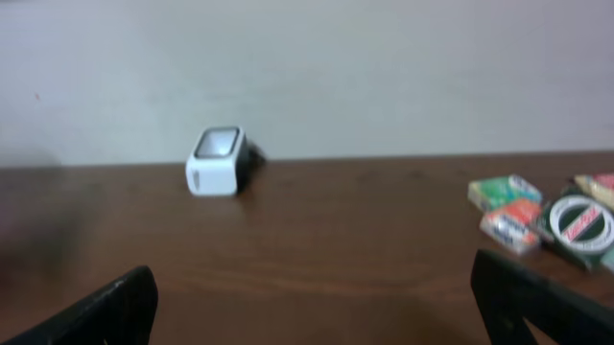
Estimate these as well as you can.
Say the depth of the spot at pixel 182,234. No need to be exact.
around 44 centimeters
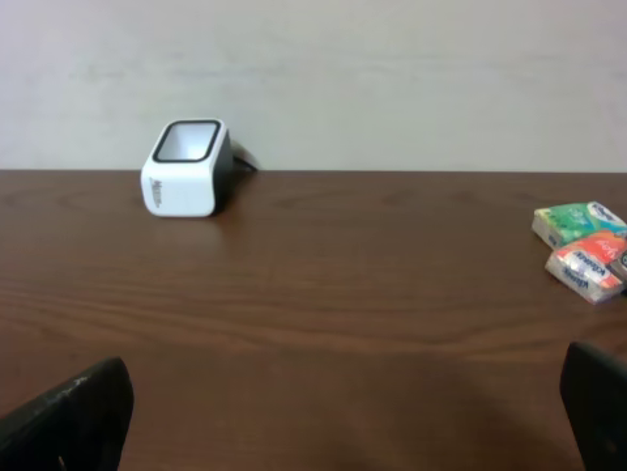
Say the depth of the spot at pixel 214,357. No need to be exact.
around 33 centimeters
